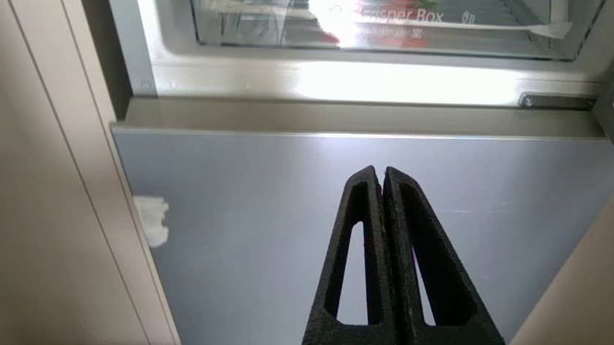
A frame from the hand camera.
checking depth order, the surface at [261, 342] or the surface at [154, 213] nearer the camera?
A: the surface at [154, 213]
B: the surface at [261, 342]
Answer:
A: the surface at [154, 213]
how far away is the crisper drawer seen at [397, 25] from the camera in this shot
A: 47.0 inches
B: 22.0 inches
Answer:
B: 22.0 inches
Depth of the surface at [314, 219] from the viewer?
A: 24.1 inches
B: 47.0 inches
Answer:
A: 24.1 inches
